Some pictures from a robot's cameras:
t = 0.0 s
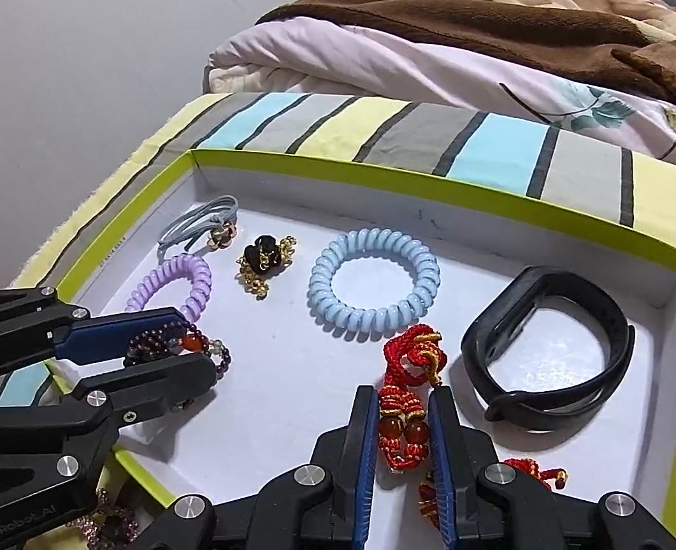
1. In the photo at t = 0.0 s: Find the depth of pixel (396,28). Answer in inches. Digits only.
19.8
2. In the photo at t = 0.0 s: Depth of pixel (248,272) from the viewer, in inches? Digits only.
7.1
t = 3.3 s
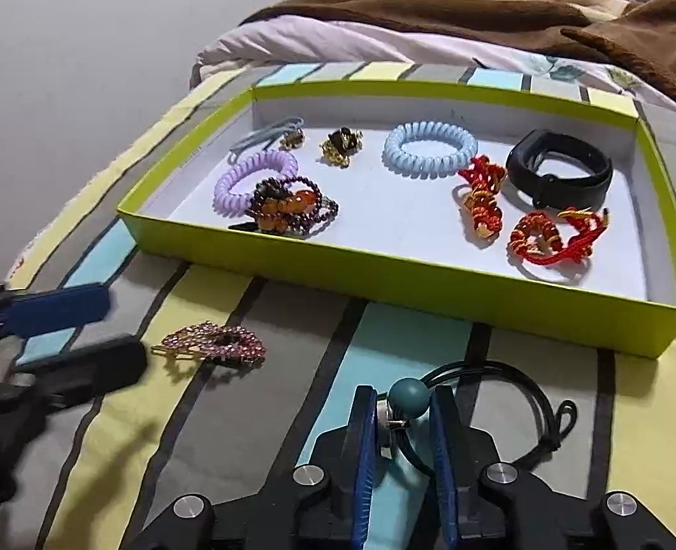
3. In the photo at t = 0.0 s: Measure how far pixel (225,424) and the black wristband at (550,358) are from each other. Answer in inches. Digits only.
5.0
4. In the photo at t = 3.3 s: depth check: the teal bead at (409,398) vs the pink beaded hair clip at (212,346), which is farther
pink beaded hair clip
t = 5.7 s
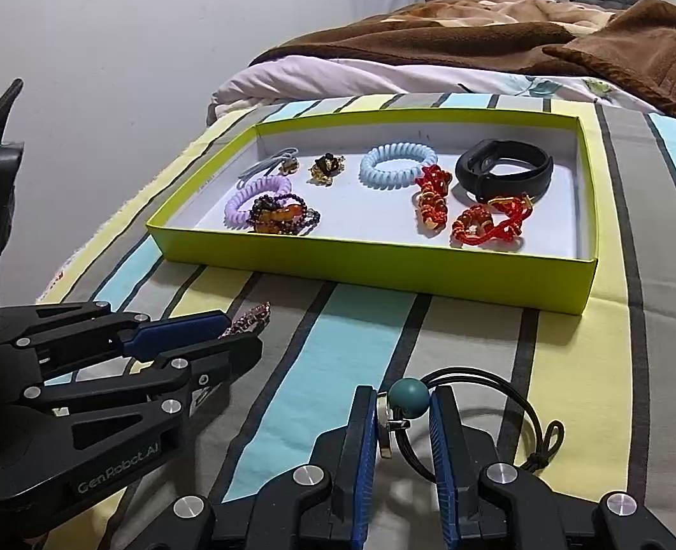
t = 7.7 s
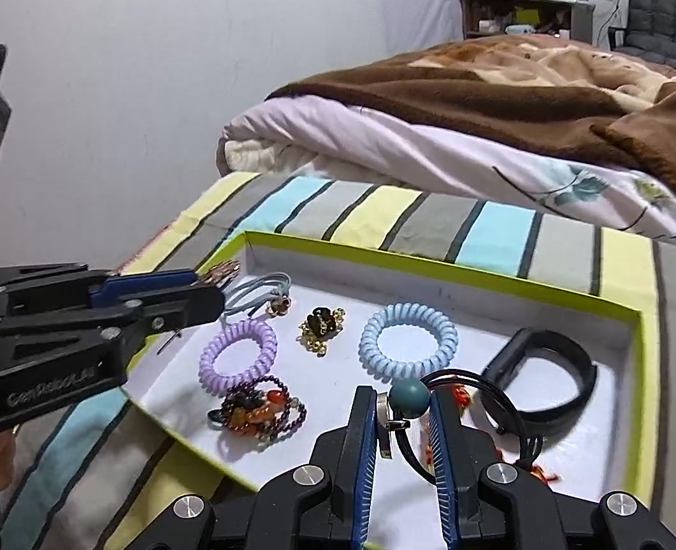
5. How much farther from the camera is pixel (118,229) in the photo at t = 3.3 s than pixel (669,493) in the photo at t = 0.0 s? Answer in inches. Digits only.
7.1
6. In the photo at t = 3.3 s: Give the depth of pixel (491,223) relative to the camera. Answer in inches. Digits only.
6.5
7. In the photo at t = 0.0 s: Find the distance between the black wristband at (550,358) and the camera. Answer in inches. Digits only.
5.0
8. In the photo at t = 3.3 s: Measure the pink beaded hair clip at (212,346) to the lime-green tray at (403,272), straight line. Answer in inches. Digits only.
3.3
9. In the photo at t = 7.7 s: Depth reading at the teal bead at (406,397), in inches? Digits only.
4.4
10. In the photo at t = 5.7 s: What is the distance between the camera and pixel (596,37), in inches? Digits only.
18.9
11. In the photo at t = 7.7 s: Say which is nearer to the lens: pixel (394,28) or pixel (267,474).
pixel (267,474)
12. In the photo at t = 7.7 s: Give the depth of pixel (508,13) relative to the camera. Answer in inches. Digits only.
73.8
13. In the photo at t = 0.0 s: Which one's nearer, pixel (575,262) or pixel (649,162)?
pixel (575,262)
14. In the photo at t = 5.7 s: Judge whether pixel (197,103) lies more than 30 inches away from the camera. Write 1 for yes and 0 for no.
1
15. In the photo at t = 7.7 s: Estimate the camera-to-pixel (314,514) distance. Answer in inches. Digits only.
2.7
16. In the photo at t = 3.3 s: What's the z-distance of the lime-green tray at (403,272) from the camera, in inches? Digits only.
5.3
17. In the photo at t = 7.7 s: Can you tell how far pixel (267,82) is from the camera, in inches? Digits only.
54.1
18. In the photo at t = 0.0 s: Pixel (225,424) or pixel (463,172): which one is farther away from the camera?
pixel (463,172)
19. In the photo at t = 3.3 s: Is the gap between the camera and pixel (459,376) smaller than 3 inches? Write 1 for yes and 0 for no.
0
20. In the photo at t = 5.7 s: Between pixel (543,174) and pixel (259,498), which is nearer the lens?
pixel (259,498)
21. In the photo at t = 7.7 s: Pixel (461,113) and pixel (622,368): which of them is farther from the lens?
pixel (461,113)
